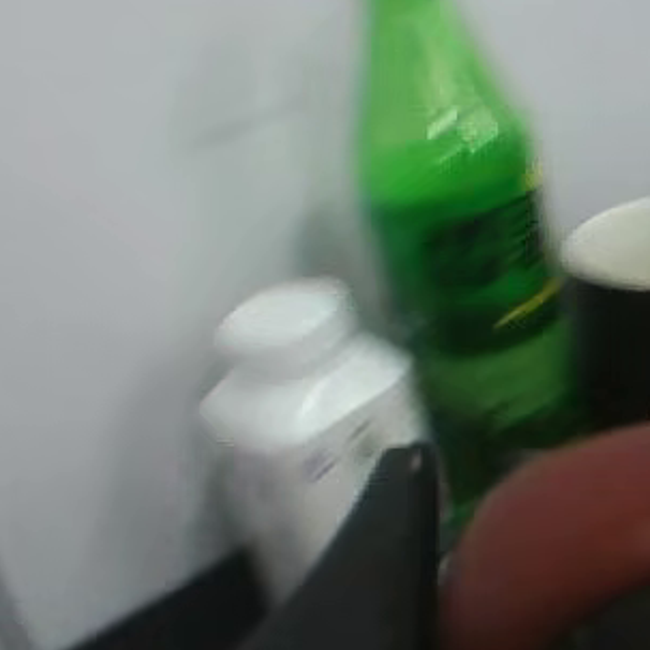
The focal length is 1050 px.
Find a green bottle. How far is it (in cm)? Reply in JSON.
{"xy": [451, 222], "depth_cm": 32.7}
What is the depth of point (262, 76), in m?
0.382
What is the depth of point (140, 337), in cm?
37.4
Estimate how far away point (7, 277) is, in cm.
34.2
